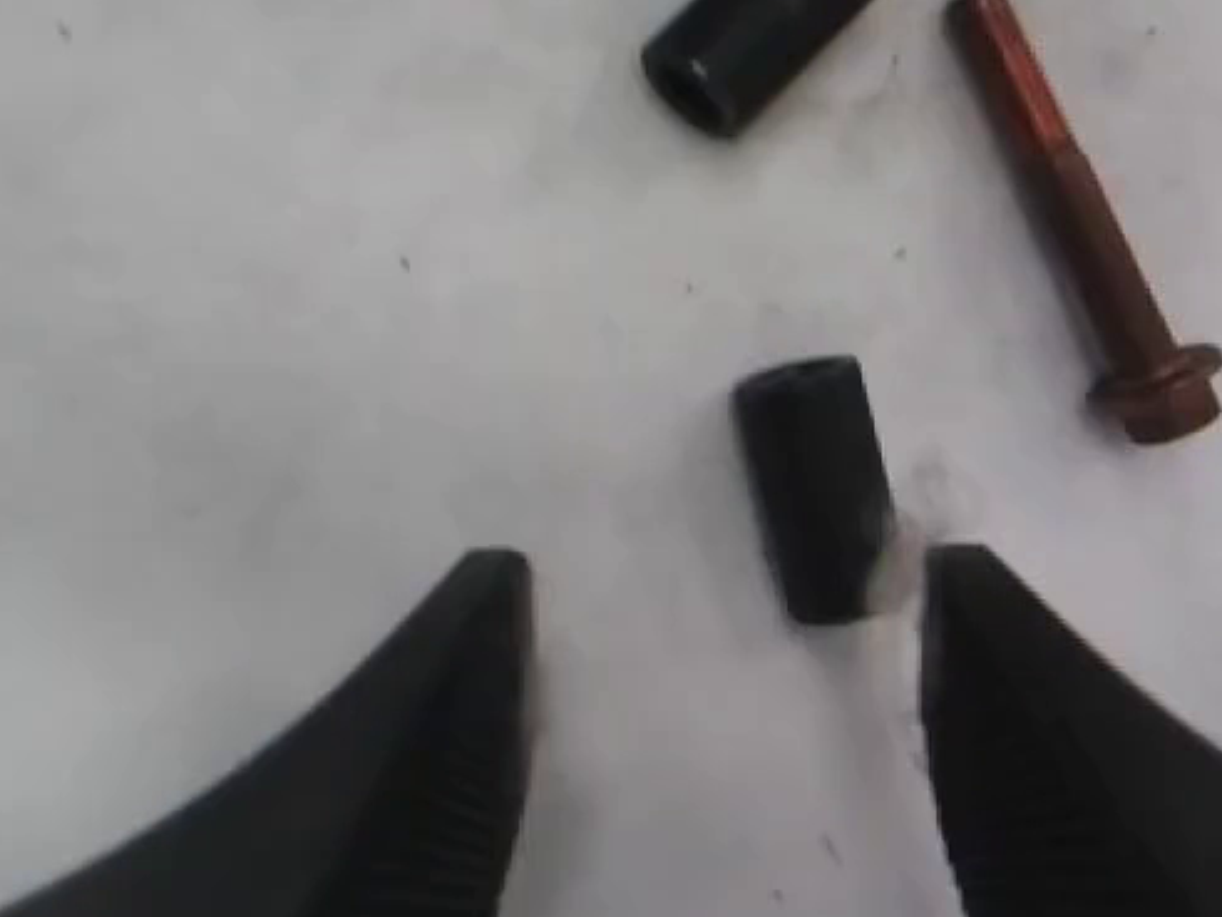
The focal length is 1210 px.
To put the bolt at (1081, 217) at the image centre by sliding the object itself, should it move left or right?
left

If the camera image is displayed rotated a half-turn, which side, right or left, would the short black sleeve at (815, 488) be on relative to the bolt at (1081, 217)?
right

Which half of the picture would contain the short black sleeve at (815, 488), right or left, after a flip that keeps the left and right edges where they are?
right

